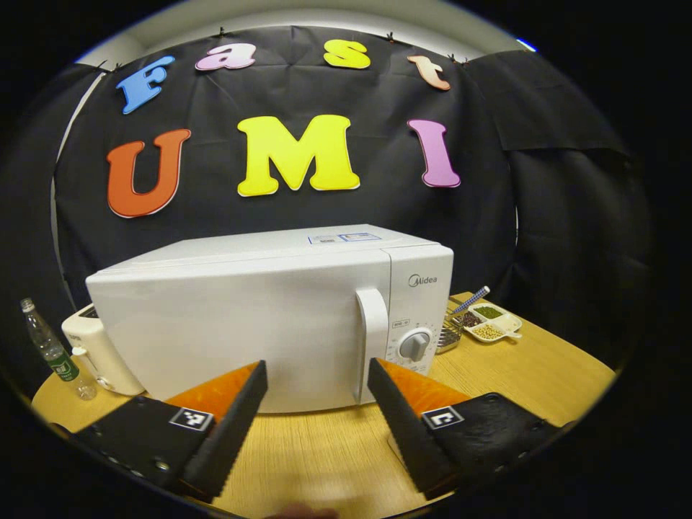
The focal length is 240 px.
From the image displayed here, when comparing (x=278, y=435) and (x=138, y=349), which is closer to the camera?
(x=138, y=349)

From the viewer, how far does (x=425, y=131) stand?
24.51 inches

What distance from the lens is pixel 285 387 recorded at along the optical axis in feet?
0.671

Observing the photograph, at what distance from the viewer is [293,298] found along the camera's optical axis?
182 millimetres

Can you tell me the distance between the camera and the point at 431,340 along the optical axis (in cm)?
23.0

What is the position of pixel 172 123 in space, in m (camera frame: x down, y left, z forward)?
(-0.473, 0.496, 0.419)

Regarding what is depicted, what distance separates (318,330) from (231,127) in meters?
0.650

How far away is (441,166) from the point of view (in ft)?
2.124

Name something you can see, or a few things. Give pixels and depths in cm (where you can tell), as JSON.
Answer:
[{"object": "cream appliance", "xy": [95, 352]}, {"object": "white microwave", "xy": [264, 324], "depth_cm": 18.1}, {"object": "divided dish", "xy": [488, 324], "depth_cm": 41.8}, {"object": "clear bottle", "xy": [52, 352]}, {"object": "control dial", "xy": [414, 347], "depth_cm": 21.9}, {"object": "wire basket", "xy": [448, 332]}]

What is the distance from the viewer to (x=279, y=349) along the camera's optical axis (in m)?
0.191

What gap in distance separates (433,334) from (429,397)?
0.490 ft

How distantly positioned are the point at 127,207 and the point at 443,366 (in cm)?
86.1

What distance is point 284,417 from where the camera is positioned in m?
0.217

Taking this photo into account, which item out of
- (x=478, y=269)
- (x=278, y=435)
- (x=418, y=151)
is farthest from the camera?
(x=478, y=269)

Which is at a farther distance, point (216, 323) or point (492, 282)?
point (492, 282)

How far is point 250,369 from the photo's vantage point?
12.1 cm

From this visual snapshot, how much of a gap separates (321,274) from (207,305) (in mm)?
103

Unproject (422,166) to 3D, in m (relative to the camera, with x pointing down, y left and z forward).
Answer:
(-0.324, -0.243, 0.637)
